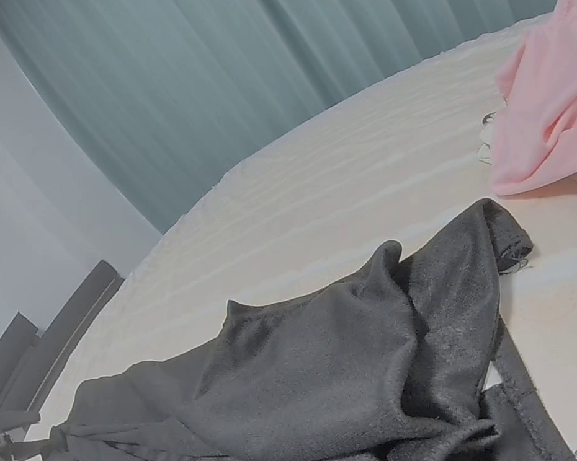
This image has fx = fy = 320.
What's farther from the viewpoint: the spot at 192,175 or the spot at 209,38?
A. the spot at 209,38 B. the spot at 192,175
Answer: B
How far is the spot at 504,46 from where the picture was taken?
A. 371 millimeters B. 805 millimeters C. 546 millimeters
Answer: C
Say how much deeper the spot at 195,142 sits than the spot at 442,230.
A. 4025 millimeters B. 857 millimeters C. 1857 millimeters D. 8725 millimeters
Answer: C
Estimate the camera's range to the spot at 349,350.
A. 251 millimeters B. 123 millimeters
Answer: B
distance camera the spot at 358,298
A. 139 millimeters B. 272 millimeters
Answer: A
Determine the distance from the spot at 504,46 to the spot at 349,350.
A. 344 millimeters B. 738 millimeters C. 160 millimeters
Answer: B
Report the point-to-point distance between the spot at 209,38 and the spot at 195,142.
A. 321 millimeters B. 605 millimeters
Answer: B
